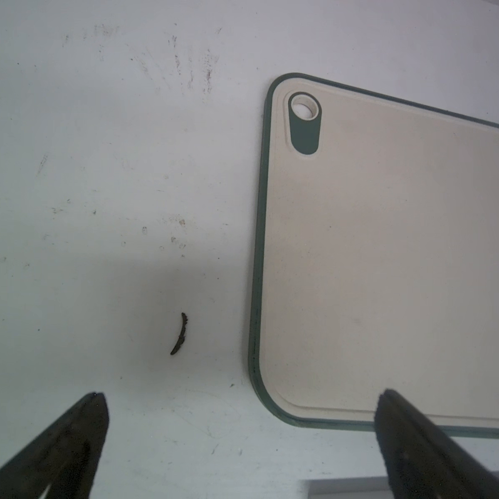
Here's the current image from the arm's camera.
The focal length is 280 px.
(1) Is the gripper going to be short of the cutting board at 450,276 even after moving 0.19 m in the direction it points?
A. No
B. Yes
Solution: A
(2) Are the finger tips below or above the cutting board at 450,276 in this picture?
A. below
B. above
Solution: A
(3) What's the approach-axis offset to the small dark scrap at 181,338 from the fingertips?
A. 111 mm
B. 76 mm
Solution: B
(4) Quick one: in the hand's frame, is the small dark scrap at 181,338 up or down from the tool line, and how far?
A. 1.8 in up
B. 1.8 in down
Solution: B
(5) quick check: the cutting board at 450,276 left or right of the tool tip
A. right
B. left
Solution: A
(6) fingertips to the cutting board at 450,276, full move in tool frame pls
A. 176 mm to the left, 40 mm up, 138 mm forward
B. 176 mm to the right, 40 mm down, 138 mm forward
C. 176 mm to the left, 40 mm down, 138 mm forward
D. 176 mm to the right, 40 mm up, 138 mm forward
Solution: B
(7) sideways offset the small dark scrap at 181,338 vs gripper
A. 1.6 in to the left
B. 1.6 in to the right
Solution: A
